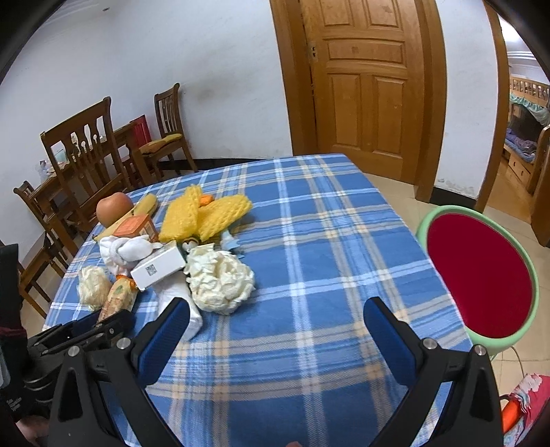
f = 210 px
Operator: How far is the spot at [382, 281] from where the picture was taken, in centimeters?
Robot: 17.4 centimeters.
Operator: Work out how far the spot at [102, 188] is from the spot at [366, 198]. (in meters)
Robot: 1.127 meters.
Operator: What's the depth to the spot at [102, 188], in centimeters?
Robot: 76.8 centimeters.
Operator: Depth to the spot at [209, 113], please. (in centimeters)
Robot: 143.7 centimeters.
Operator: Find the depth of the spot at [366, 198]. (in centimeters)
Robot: 27.6 centimeters.
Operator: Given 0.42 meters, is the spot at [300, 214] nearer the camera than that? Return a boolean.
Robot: True
